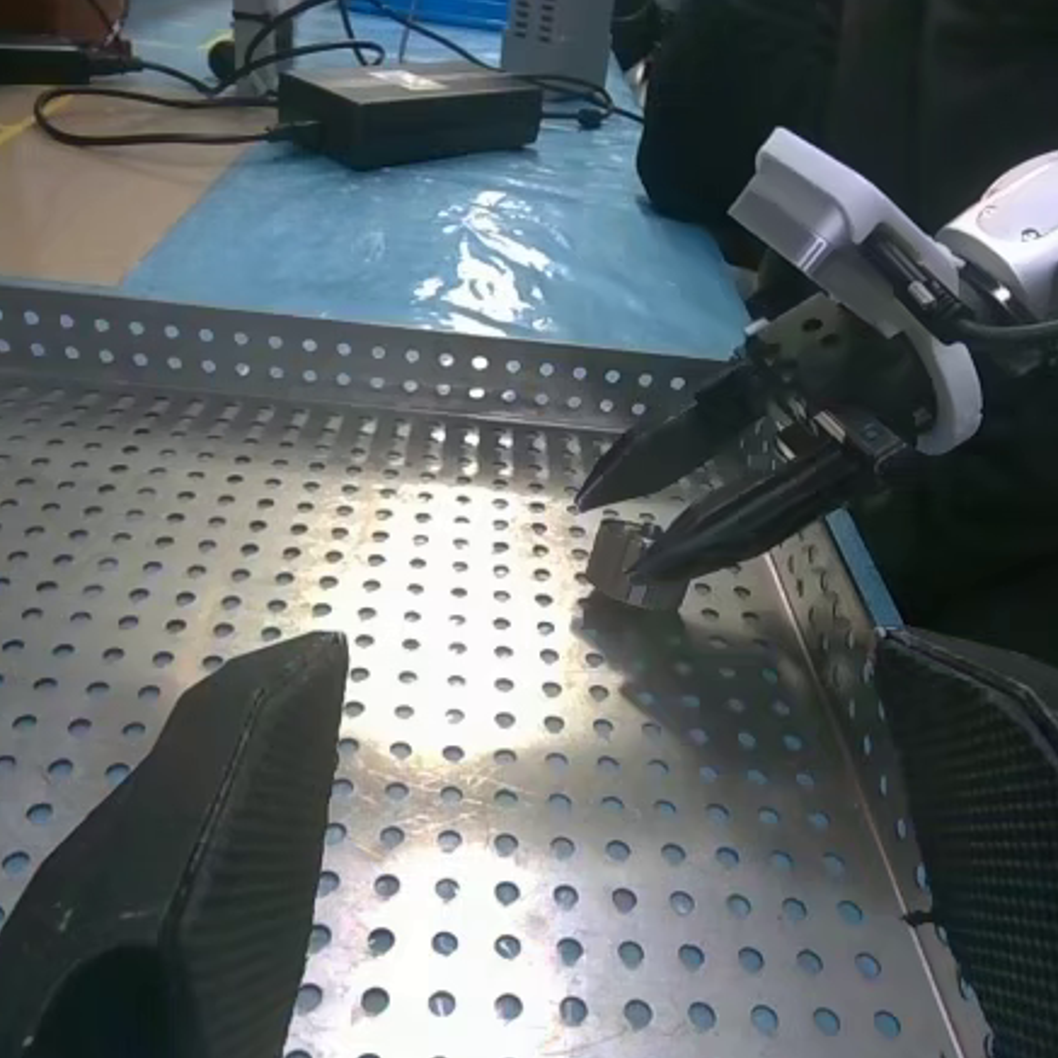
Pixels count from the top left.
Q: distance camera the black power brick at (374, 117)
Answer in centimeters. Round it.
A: The black power brick at (374, 117) sits about 70 cm away.
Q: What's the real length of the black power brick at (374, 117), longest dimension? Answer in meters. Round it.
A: Best guess, 0.22 m.
